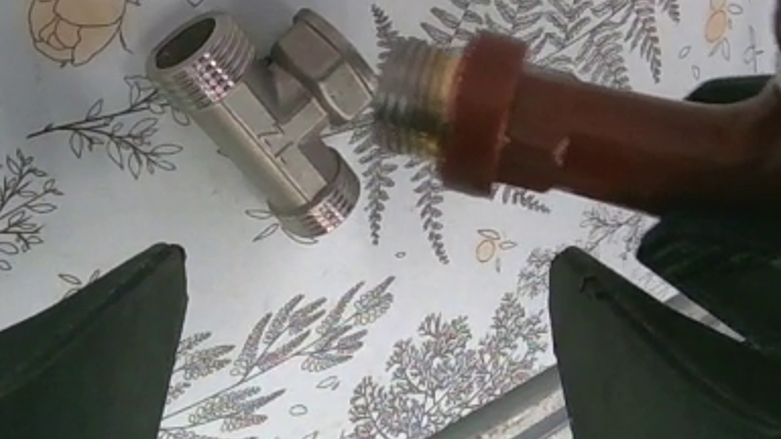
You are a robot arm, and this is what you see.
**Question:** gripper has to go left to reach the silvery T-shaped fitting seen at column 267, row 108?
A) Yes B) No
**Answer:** A

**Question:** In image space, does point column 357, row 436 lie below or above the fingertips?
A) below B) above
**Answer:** A

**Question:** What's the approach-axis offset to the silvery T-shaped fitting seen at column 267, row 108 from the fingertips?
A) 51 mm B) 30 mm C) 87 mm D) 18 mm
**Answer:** B

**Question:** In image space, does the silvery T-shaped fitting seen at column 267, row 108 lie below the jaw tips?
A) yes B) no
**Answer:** B

